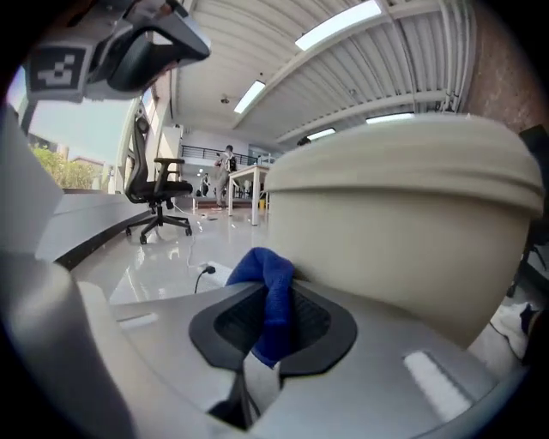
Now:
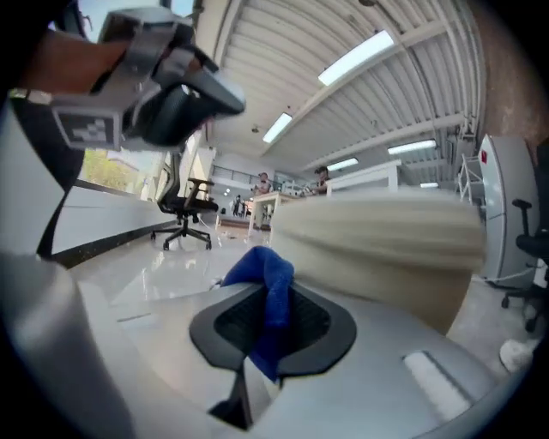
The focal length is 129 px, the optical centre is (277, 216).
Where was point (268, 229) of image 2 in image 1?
[249, 206]
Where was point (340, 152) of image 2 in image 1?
[317, 122]
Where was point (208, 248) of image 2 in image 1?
[188, 233]
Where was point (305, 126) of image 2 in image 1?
[280, 94]
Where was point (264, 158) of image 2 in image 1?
[236, 131]
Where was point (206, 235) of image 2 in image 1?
[184, 220]
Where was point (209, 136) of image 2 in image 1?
[175, 113]
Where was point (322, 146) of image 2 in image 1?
[297, 115]
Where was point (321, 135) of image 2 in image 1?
[296, 103]
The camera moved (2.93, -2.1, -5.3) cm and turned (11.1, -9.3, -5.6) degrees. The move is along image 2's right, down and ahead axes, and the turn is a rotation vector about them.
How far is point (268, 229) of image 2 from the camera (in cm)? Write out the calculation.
Match in image 1: (249, 206)
Lens distortion: small
With the camera's turn undone = (249, 206) rotated by (-11.1, 9.3, 5.6) degrees = (270, 229)
Shift in x = 270 - 268 = 2 px, too small to triangulate
Depth ≈ 414.3 cm
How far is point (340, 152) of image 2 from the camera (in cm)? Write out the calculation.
Match in image 1: (317, 122)
Lens distortion: too large to triangulate
Depth ≈ 345.8 cm
